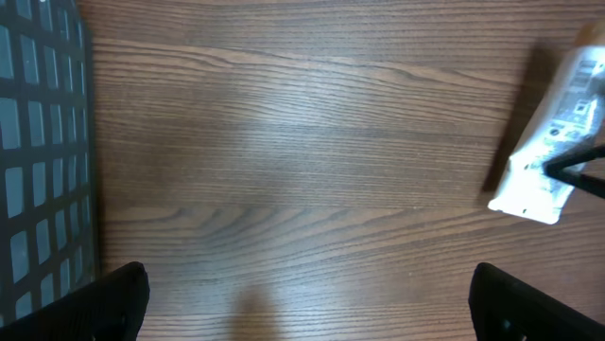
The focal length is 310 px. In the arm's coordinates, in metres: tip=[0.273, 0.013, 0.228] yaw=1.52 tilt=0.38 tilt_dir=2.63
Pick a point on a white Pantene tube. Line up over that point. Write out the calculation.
White Pantene tube: at (563, 126)
Spot straight below the gripper: (263, 176)
Error right in the picture: about 0.311 m
Error up in the picture: about 0.057 m
Picture right, in the arm's axes = (cos(yaw), sin(yaw)) = (cos(1.52), sin(1.52)) = (0.051, 0.999)
Picture up, in the arm's axes = (-sin(yaw), cos(yaw)) = (-0.999, 0.051)
Move = error right * picture right + error up * picture up = 0.311 * (0.051, 0.999) + 0.057 * (-0.999, 0.051) = (-0.041, 0.314) m
Goal = tip + move = (0.273, 0.013) + (-0.041, 0.314) = (0.232, 0.327) m
Length of the move = sqrt((-0.041)^2 + 0.314^2) = 0.317 m
Already lined up (within 0.02 m)? 0.317 >= 0.02, so no
